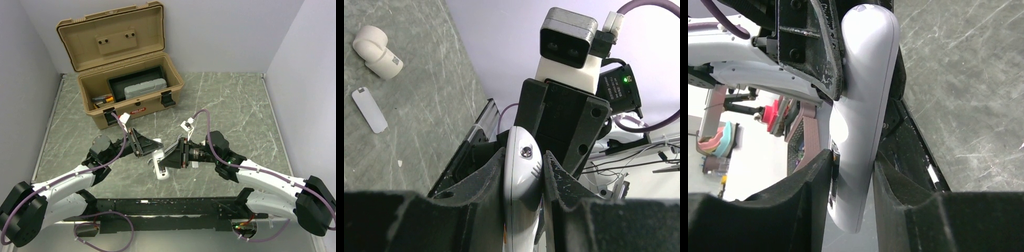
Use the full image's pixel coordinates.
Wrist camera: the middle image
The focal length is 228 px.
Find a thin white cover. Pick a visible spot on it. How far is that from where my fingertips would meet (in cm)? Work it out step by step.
Where the fingertips would meet: pixel (527, 154), depth ≈ 14.9 cm
Thin white cover: pixel (369, 109), depth ≈ 29.9 cm
Forward = object depth - fingertip depth = 29.9 - 14.9 = 15.0 cm
Right of the fingertips ≈ -21.6 cm
Down from the fingertips ≈ -4.1 cm
Straight-line distance = sqrt(forward^2 + right^2 + down^2) = sqrt(15.0^2 + (-21.6)^2 + (-4.1)^2) = 26.6 cm
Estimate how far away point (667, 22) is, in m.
0.656
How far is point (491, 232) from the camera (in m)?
0.087
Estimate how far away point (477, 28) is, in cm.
66.3
